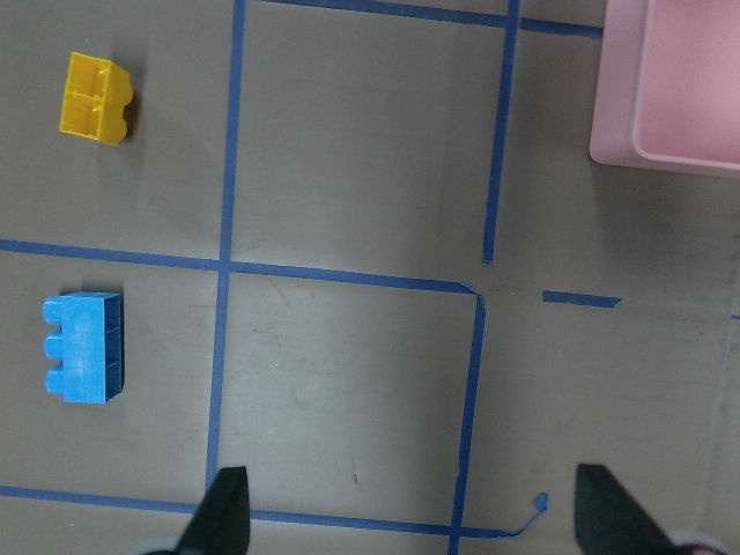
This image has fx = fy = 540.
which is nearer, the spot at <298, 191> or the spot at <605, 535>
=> spot at <605, 535>
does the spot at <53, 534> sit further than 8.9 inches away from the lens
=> Yes
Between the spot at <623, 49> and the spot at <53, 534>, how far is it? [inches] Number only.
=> 26.5
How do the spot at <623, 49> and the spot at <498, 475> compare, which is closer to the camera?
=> spot at <623, 49>
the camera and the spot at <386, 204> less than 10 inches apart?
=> No
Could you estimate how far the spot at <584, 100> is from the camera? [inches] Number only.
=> 19.0
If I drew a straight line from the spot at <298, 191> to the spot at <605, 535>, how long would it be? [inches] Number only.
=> 16.0
